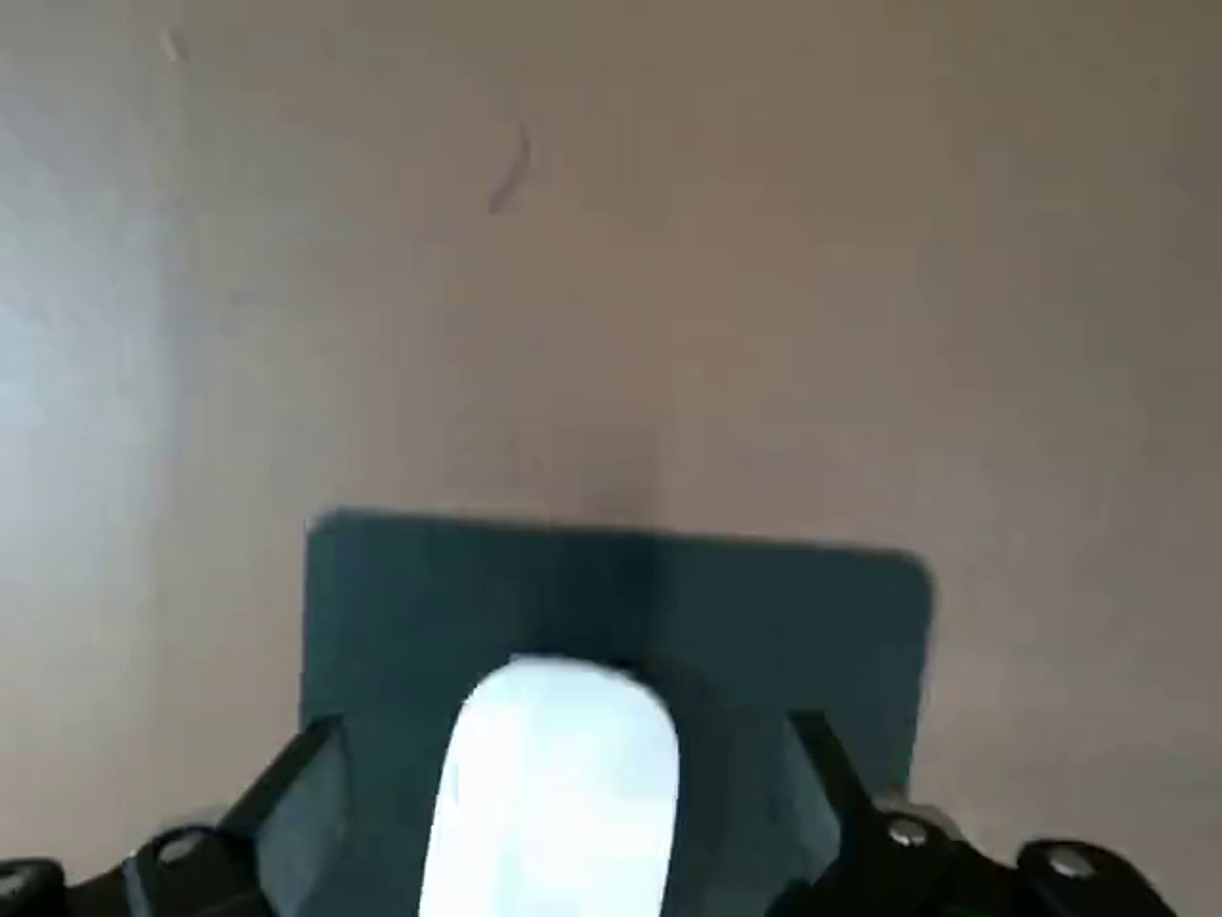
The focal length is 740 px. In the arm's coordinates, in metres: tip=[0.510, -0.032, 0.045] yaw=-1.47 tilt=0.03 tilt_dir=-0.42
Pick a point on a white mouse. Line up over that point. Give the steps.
White mouse: at (558, 797)
Going straight down, the gripper lands at: (575, 690)
Gap right in the picture ≈ -0.003 m
Gap up in the picture ≈ -0.024 m
Picture right, in the arm's axes = (cos(yaw), sin(yaw)) = (cos(-1.47), sin(-1.47)) = (0.101, -0.995)
Picture up, in the arm's axes = (-sin(yaw), cos(yaw)) = (0.995, 0.101)
Move = gap right · picture right + gap up · picture up = -0.003 · (0.101, -0.995) + (-0.024) · (0.995, 0.101) = (-0.024, 0.001) m
Goal = tip + move = (0.510, -0.032) + (-0.024, 0.001) = (0.486, -0.031) m
Distance to move = √((-0.024)² + 0.001²) = 0.024 m
Lined up already (within 0.02 m)? 0.024 ≥ 0.02, so no
